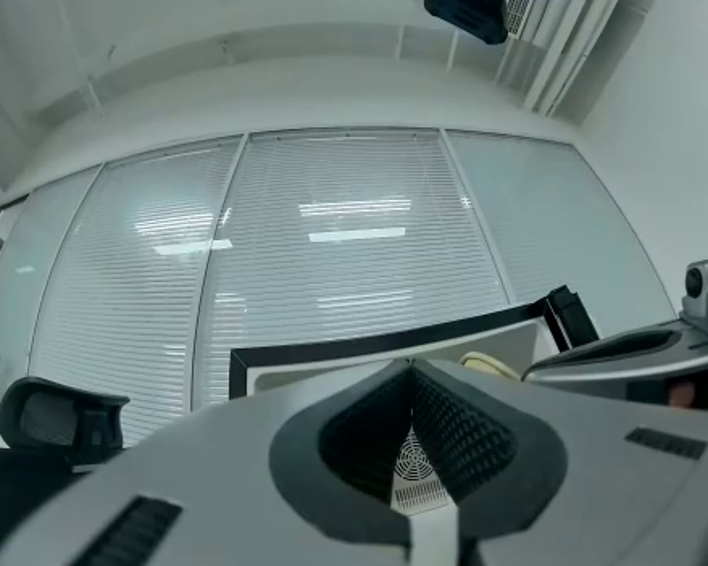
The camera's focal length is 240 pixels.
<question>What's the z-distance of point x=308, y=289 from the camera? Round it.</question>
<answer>I'd say 0.86 metres.</answer>
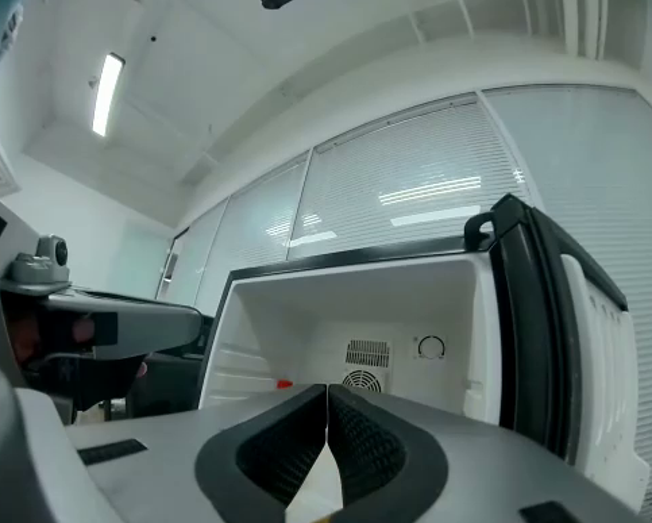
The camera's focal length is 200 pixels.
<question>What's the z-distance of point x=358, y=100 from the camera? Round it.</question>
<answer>I'd say 1.39 metres.</answer>
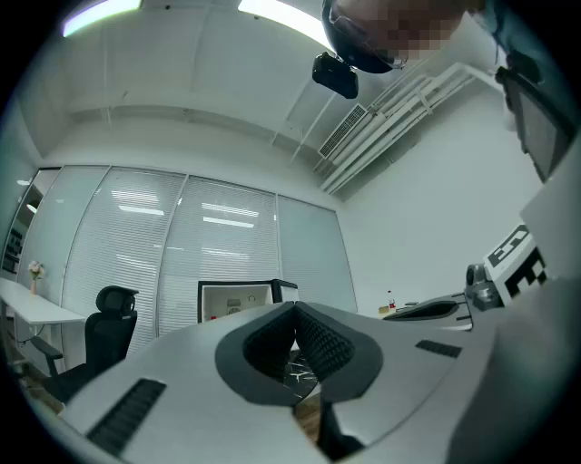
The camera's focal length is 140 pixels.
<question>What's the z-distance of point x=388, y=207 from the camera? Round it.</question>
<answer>I'd say 1.67 metres.</answer>
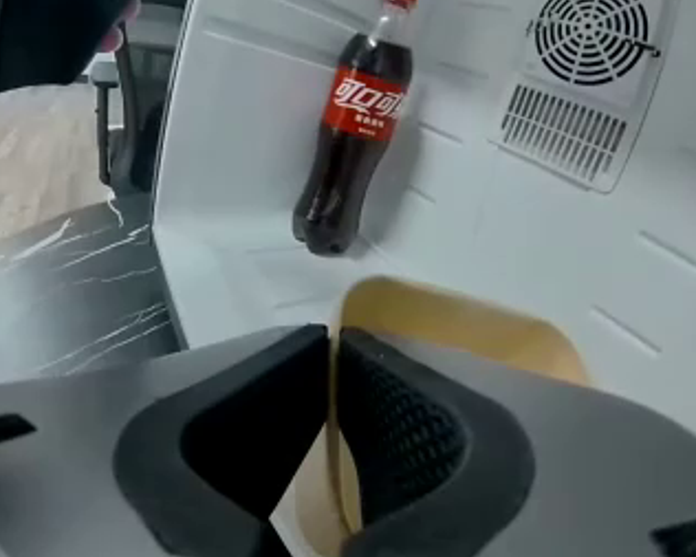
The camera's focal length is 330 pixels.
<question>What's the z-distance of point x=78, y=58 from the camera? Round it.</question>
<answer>I'd say 0.09 metres.</answer>
